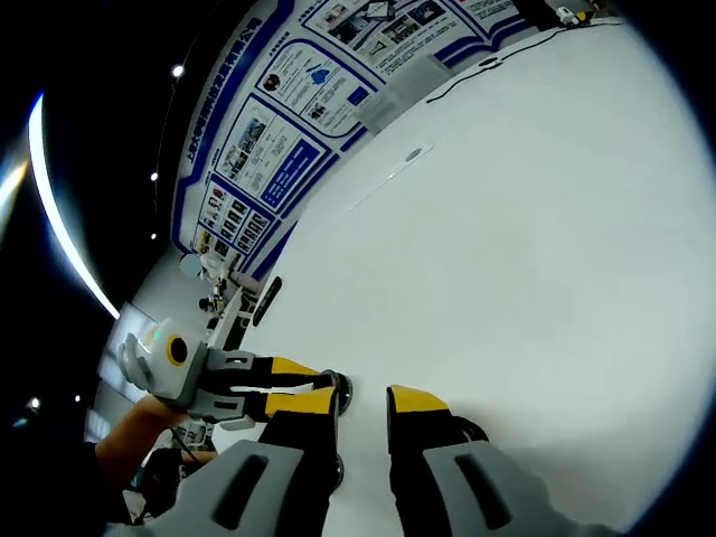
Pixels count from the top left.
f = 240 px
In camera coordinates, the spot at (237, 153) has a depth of 2.005m.
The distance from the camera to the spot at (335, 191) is 0.754m.
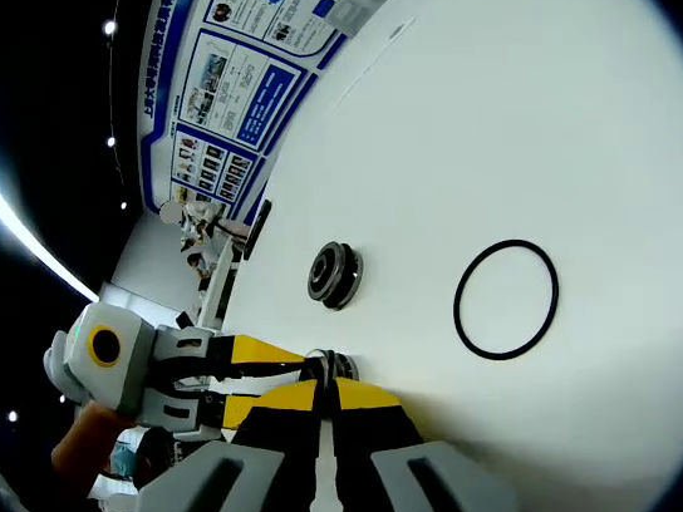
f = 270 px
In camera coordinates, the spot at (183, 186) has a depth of 3.012m.
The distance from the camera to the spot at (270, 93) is 1.942m.
